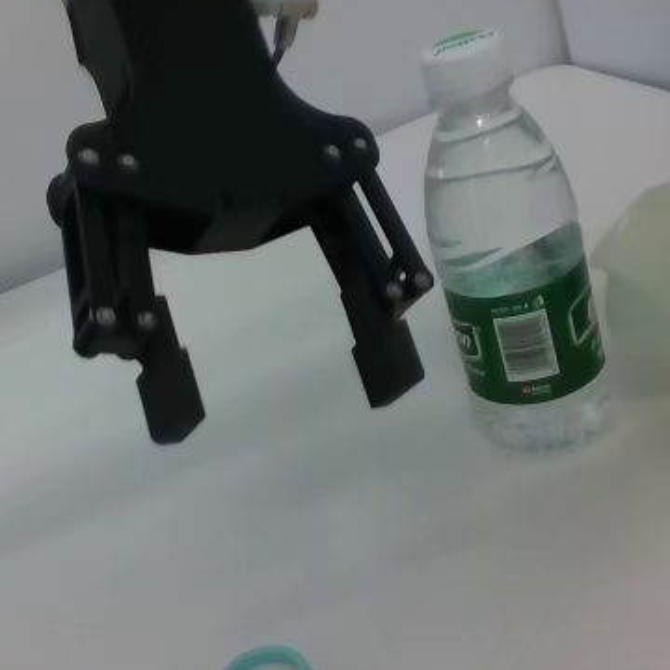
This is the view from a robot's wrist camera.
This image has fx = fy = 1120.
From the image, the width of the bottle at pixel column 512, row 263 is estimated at 58mm.
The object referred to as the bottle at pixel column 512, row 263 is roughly 179mm long.
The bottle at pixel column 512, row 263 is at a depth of 445mm.
